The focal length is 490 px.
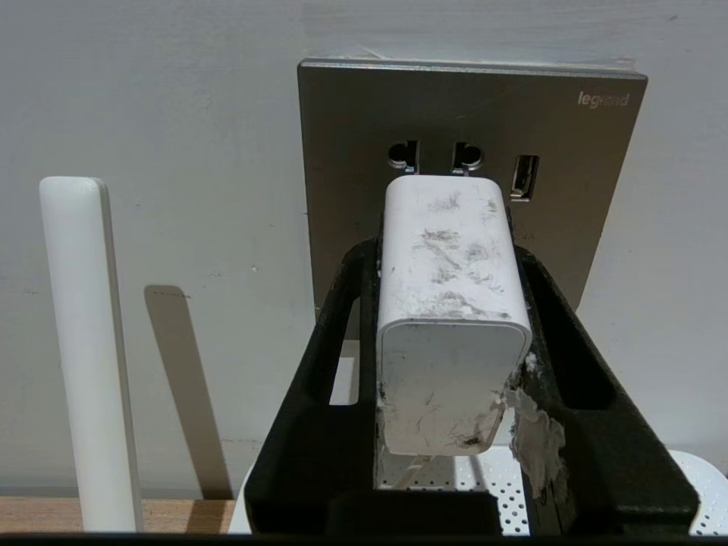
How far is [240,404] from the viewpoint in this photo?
0.633 ft

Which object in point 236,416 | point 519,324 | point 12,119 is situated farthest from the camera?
point 236,416

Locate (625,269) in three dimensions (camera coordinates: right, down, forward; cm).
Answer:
(8.3, -0.1, 15.1)

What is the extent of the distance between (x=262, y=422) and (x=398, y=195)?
0.13 meters

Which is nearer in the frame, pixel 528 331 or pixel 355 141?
pixel 528 331

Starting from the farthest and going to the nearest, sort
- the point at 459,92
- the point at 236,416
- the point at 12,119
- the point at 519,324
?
the point at 236,416 > the point at 12,119 > the point at 459,92 > the point at 519,324

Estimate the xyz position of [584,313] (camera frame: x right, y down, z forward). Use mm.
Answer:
(74, 14, 161)

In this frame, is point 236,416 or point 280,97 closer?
point 280,97

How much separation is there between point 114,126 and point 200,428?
12.1 centimetres

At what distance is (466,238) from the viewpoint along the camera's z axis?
100 mm

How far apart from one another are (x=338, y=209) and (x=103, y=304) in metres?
0.06

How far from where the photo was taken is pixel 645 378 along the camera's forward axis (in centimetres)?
17.7

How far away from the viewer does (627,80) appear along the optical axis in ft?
0.37

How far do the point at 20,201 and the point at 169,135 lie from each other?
0.172 feet

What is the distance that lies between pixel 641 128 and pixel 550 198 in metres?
0.03

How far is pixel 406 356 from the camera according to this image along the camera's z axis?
93mm

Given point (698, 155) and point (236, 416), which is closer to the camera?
point (698, 155)

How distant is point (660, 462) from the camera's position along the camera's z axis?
0.213 feet

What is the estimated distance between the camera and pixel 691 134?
12.6cm

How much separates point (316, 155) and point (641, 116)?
85mm

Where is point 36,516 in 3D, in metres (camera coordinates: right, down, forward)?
(-0.143, 0.107, 0.223)

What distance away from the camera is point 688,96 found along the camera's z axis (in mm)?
121

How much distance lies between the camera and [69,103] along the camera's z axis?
0.13 metres
